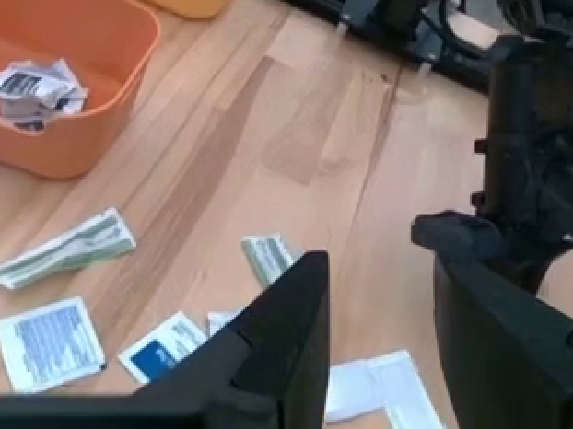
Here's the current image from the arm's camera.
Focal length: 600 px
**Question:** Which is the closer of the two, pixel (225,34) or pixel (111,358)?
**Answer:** pixel (111,358)

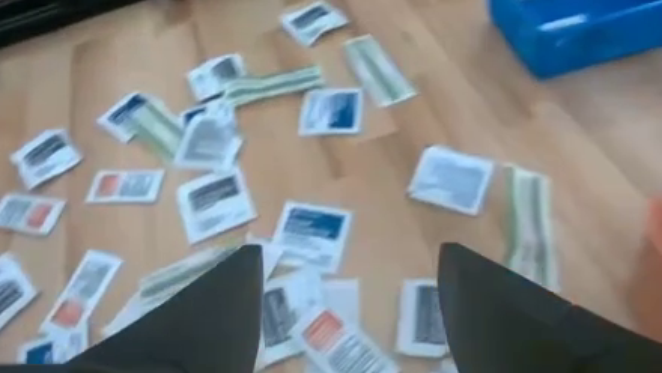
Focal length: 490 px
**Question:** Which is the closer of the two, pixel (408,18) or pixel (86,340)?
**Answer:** pixel (86,340)

